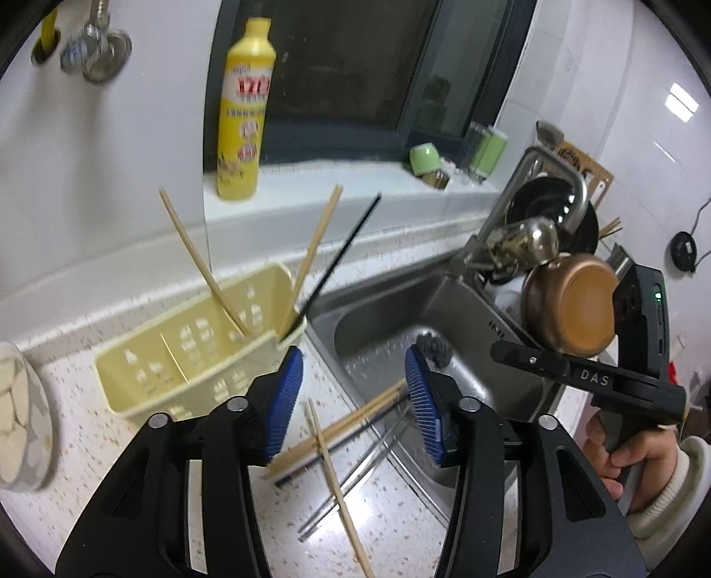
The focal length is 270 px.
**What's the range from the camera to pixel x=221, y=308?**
It's about 0.230 meters away.

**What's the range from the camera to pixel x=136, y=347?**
Its depth is about 0.172 meters.

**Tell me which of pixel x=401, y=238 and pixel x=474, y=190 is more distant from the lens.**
Pixel x=474, y=190, it's more distant.

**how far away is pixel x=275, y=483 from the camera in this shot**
That's 0.231 meters.

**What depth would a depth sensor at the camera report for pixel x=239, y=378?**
Its depth is about 0.208 meters.

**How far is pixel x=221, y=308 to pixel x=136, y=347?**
Estimated: 0.088 meters.

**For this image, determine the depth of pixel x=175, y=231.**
It's about 0.275 meters away.

